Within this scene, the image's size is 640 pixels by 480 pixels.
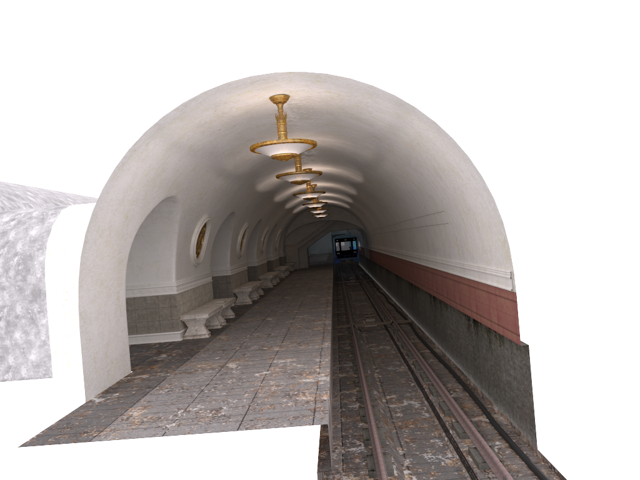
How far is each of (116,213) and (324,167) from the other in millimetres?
9305

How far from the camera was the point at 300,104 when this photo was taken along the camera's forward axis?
879 centimetres

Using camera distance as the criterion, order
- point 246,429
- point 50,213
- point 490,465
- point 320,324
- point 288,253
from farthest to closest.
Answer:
point 288,253
point 320,324
point 50,213
point 490,465
point 246,429

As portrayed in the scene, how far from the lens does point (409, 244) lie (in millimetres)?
16491

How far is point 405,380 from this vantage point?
11.2 m

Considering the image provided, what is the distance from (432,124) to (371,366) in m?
6.92

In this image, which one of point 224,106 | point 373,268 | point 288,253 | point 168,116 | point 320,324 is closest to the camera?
point 168,116

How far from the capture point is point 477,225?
828cm

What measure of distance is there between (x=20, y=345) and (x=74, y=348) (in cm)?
87

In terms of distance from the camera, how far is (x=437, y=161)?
849cm

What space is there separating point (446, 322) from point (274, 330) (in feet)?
12.5

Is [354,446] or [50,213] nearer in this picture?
[354,446]

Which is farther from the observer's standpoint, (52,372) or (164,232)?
(164,232)

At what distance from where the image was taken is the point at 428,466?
703cm

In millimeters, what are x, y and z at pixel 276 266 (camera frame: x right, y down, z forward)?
(-2434, 1488, 31057)

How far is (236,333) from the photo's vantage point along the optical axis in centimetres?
1181

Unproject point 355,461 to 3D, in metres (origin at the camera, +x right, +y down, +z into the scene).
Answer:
(0.46, 2.83, 7.08)

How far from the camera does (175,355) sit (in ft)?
32.3

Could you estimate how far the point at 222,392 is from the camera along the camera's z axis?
7.08 metres

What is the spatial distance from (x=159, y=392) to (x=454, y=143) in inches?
199

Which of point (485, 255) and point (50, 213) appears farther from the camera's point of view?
point (50, 213)

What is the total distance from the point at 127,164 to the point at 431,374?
6.50 metres

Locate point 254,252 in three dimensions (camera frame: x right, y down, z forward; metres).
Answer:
(-2.79, 0.52, 23.48)
